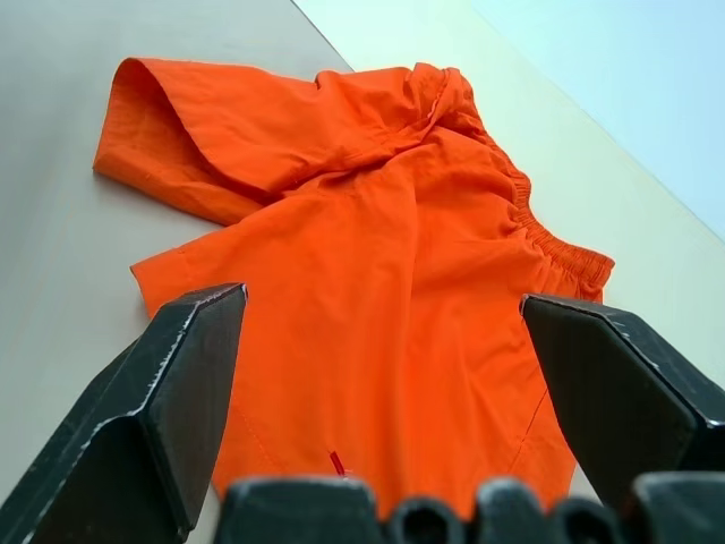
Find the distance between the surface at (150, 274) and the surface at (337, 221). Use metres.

Roughly 0.122 metres.

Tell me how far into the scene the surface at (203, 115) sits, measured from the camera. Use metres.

Roughly 0.277 metres.

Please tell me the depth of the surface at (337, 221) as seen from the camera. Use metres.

Roughly 0.292 metres.

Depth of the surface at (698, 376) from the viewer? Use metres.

Roughly 0.062 metres.

